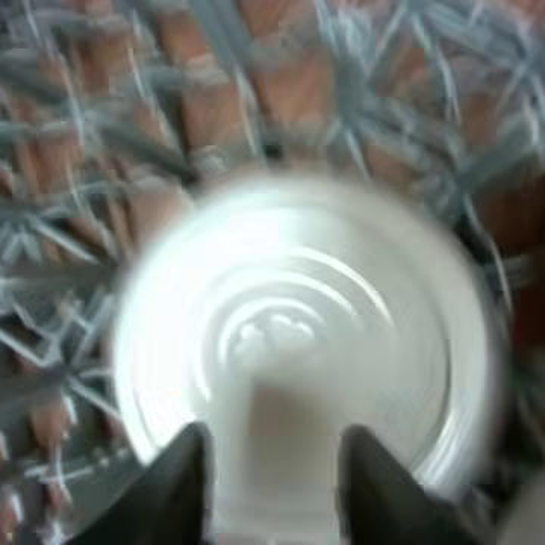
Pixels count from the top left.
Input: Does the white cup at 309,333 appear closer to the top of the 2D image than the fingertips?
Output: Yep
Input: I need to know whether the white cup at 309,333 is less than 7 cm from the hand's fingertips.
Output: Yep
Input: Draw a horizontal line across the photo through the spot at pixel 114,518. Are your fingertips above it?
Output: Yep
